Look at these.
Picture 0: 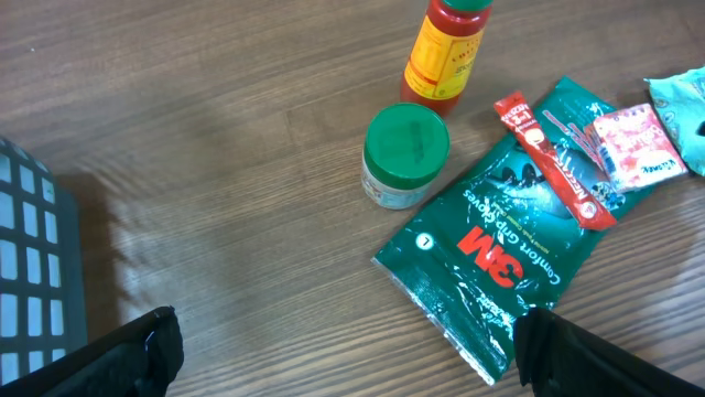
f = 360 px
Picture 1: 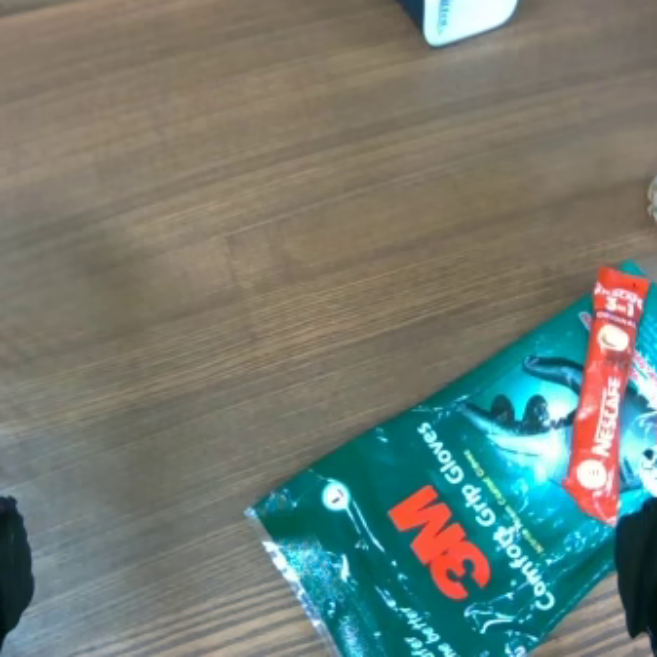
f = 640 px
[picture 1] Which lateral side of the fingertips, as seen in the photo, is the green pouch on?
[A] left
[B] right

B

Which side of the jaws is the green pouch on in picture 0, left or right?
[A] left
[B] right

B

